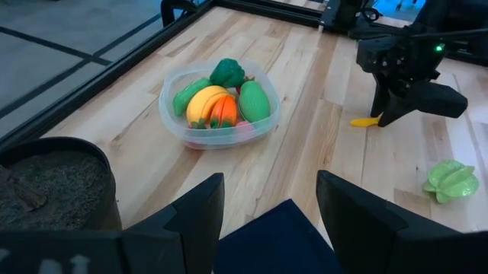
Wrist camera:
Lateral offset, tool tip to the container @ column 217, row 138 in inches? Reply in plain English.
Answer: 1.9in left, approximately.
I need to know whether the yellow banana @ column 206, row 98 is less than 6in from the hand's fingertips. Write 1 for yes and 0 for no.
Answer: 0
How far should the end effector advance along its axis to be level with the container @ column 217, row 138 in inches? Reply in plain English.
Answer: Roughly 8.1in ahead of the tips.
